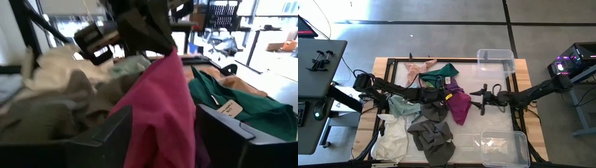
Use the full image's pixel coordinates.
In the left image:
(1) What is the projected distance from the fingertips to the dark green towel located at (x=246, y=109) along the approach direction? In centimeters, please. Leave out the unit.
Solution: 17.4
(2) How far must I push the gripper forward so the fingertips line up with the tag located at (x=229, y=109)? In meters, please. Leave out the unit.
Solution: 0.173
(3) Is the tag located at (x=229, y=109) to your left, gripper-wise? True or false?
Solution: false
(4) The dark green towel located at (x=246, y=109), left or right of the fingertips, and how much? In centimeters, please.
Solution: 18.3 right
